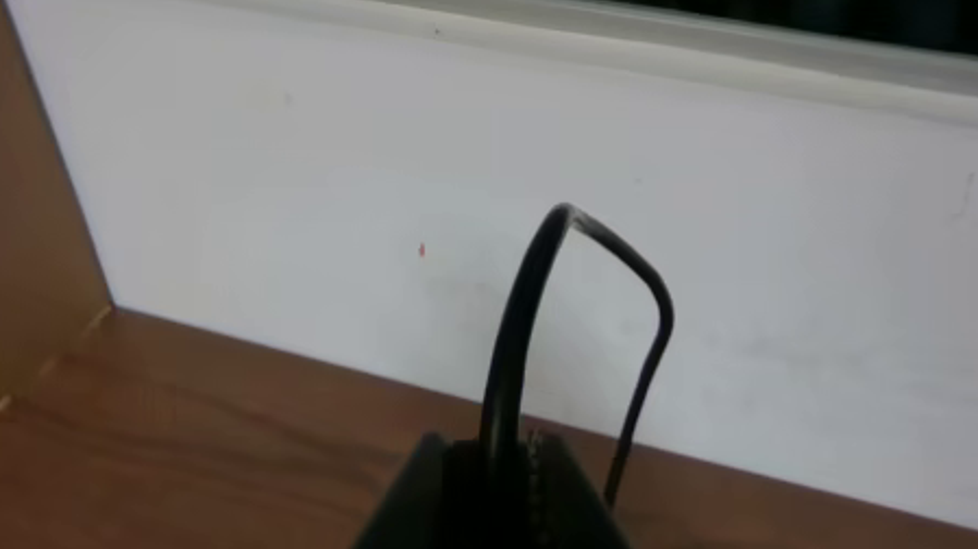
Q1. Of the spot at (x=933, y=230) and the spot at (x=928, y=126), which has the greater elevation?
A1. spot at (x=928, y=126)

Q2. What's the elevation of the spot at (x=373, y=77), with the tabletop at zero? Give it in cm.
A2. 32

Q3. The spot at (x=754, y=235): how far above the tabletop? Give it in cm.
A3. 25

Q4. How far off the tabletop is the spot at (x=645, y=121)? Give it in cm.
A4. 32

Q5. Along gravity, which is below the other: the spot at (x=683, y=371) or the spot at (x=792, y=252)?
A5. spot at (x=683, y=371)

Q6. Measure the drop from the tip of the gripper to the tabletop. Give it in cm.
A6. 46

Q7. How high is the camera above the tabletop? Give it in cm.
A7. 54

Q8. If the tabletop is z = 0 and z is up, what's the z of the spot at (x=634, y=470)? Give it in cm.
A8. 0

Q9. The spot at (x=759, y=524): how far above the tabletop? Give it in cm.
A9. 0

